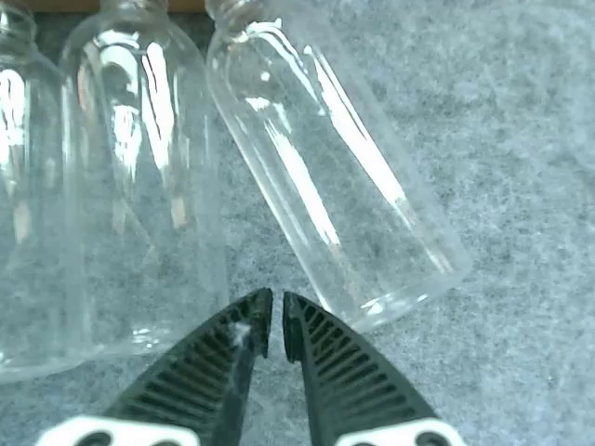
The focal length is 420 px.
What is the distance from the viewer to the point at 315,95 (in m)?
0.147

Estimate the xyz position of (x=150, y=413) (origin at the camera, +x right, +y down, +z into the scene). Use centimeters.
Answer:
(-2.9, 3.5, 7.8)

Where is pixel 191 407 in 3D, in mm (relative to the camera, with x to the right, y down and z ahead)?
(-22, 35, 80)

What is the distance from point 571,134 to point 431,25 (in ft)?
0.204

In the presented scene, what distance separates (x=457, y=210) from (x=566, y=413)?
2.88 inches

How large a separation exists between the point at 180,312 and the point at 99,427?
6.6 centimetres

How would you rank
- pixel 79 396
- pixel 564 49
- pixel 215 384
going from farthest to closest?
pixel 564 49 > pixel 79 396 > pixel 215 384

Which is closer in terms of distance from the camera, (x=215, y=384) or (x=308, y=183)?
(x=215, y=384)

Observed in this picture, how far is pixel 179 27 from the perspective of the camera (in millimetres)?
150

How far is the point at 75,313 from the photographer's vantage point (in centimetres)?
13.4

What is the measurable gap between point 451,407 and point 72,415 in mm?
119

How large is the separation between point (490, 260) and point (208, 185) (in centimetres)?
9.8

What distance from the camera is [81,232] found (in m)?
0.138

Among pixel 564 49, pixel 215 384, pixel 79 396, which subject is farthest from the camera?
pixel 564 49

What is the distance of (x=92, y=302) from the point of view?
135 mm

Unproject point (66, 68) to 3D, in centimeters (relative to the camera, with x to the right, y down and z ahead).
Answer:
(-8.1, -5.2, 14.1)

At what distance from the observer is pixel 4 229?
5.42 inches

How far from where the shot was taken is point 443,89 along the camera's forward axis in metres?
0.148

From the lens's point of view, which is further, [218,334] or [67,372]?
[67,372]

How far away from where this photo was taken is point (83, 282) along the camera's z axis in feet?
0.445

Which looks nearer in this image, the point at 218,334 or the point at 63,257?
the point at 218,334

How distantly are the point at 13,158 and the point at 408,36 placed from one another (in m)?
0.141

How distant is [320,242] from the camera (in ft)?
0.458
